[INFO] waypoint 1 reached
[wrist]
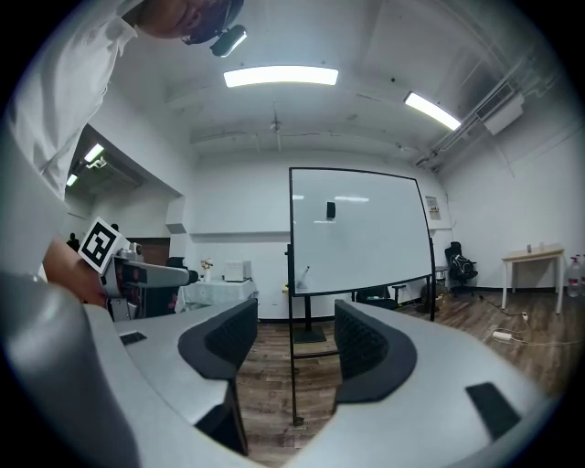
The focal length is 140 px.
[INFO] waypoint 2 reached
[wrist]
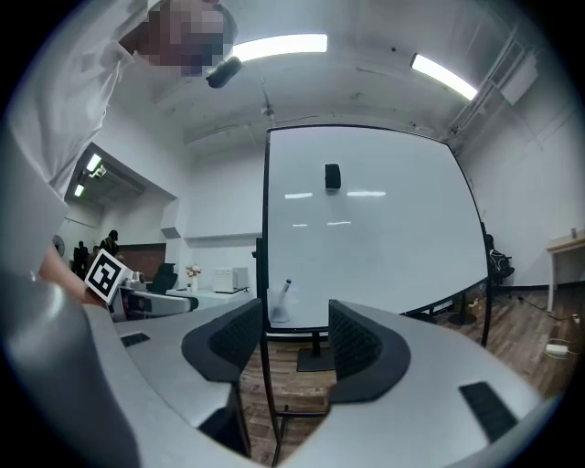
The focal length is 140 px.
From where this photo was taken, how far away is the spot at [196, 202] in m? 2.06 m
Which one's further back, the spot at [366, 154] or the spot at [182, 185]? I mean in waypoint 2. the spot at [182, 185]
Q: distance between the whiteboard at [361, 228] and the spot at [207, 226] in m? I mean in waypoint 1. 2.35 m
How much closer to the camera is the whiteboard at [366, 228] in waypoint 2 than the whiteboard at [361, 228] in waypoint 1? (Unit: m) 0.46 m
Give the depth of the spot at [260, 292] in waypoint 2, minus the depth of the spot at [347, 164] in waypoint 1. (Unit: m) -2.06 m
